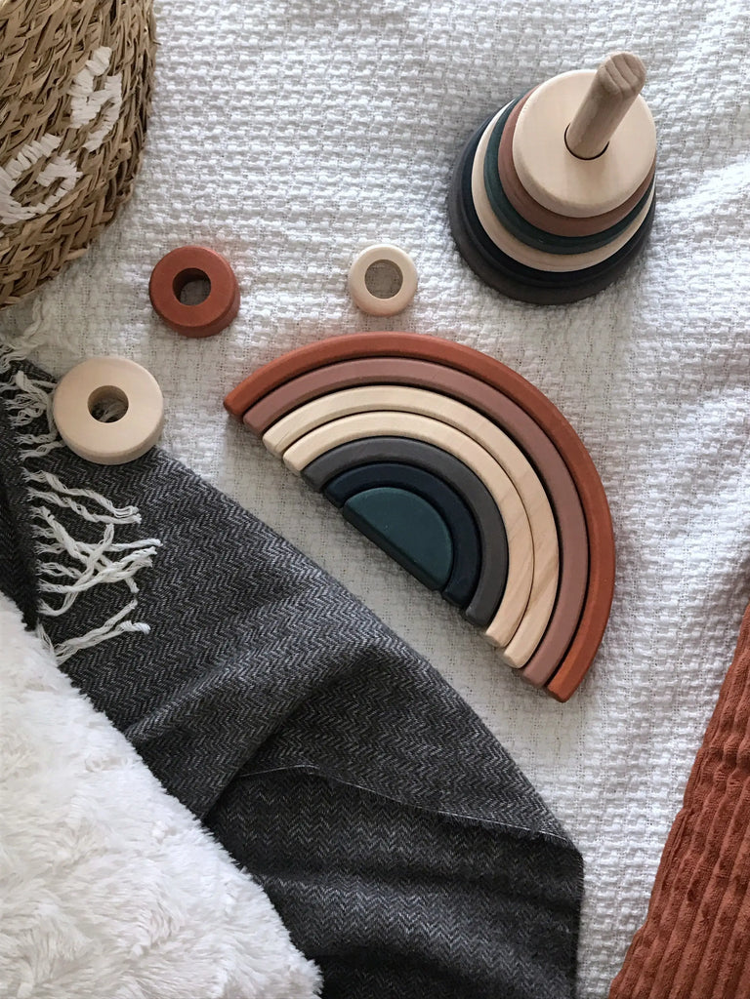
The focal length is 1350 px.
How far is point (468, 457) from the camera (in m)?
0.57
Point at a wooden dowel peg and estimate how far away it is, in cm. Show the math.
Pixel: (605, 104)
Opposite edges: (576, 155), (633, 55)
Apparent span = sqrt((633 - 576)^2 + (155 - 55)^2) = 115 px
Actual span ≈ 4.4 cm
Depth = focal length * actual span / apparent span = 1350 * 4.4 / 115 = 51.7 cm
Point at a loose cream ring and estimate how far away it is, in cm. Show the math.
Pixel: (374, 276)
Opposite edges: (375, 315), (390, 244)
Apparent span = sqrt((390 - 375)^2 + (315 - 244)^2) = 73 px
Actual span ≈ 3.2 cm
Depth = focal length * actual span / apparent span = 1350 * 3.2 / 73 = 59.2 cm
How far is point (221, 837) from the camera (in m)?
0.56
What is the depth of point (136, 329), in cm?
59.4
